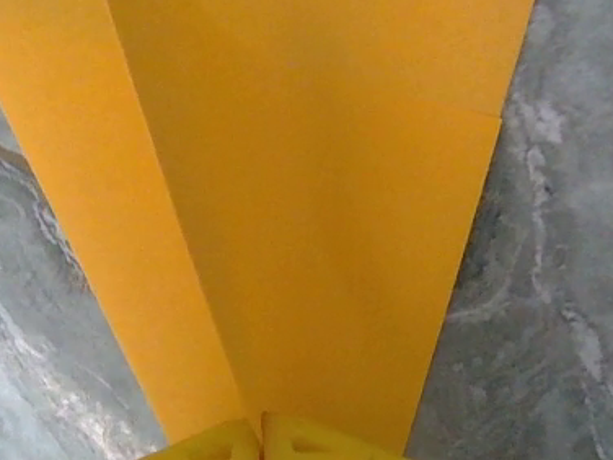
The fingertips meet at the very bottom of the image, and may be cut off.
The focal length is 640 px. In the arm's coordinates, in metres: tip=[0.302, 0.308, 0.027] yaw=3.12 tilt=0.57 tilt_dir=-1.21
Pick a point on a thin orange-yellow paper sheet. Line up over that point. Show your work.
Thin orange-yellow paper sheet: at (245, 25)
Where the gripper would land: (276, 430)
Gap right in the image ≈ -0.002 m
Gap up in the image ≈ 0.065 m
Image right, in the arm's axes = (cos(yaw), sin(yaw)) = (cos(3.12), sin(3.12)) = (-1.000, 0.022)
Image up, in the arm's axes = (-sin(yaw), cos(yaw)) = (-0.022, -1.000)
Move = gap right × image right + gap up × image up = -0.002 × (-1.000, 0.022) + 0.065 × (-0.022, -1.000) = (0.001, -0.065) m
Goal = tip + move = (0.302, 0.308) + (0.001, -0.065) = (0.303, 0.243) m
Distance to move = √(0.001² + (-0.065)²) = 0.065 m
Lined up before the move (within 0.02 m)? 0.065 ≥ 0.02, so no
